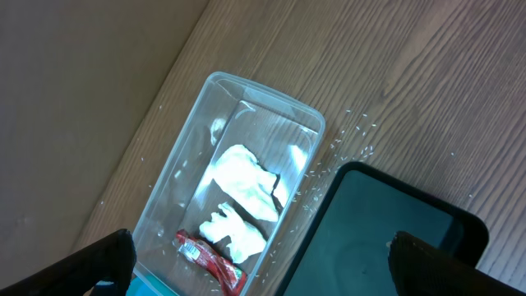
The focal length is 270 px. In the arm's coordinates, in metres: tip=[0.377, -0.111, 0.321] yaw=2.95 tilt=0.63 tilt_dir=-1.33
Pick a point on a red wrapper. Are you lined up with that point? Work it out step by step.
Red wrapper: pixel (196, 250)
Where the gripper would land if lowered straight down: (324, 197)
Offset right in the image ~ -0.207 m
Offset up in the image ~ -0.090 m
Image right, in the arm's axes = (cos(yaw), sin(yaw)) = (cos(2.95), sin(2.95)) = (-0.982, 0.190)
Image up, in the arm's axes = (-sin(yaw), cos(yaw)) = (-0.190, -0.982)
Move = offset right * image right + offset up * image up = -0.207 * (-0.982, 0.190) + (-0.090) * (-0.190, -0.982) = (0.220, 0.049) m
Target = tip + move = (0.377, -0.111) + (0.220, 0.049) = (0.597, -0.062) m
Distance to move = sqrt(0.220**2 + 0.049**2) = 0.225 m
Lined up (within 0.02 m)? 0.225 >= 0.02, so no
